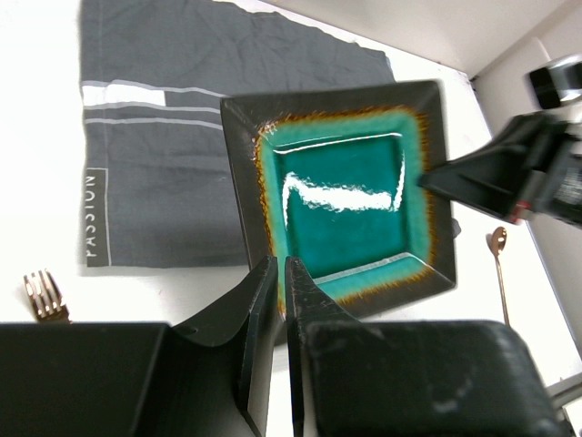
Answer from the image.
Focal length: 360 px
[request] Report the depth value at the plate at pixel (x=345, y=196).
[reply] Approximately 31.9 cm.
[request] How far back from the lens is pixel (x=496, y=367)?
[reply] Approximately 3.1 cm.
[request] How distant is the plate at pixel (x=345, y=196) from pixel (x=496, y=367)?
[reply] The distance is about 29.2 cm.
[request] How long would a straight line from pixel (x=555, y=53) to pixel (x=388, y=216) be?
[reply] About 73.8 cm apart.
